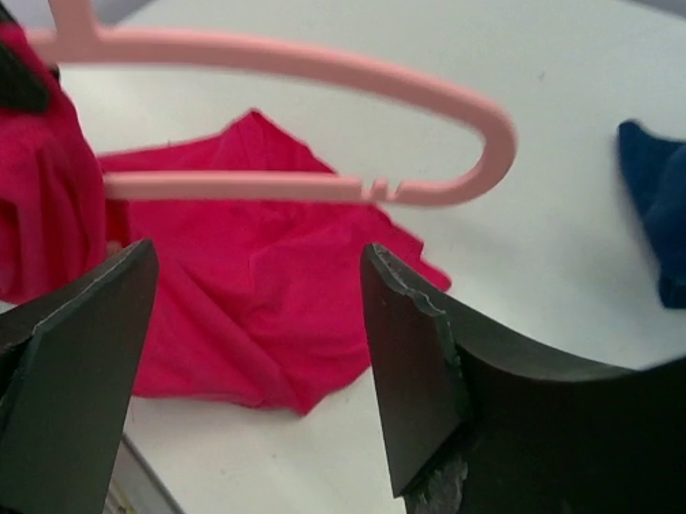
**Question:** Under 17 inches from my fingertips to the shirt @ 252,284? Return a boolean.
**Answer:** true

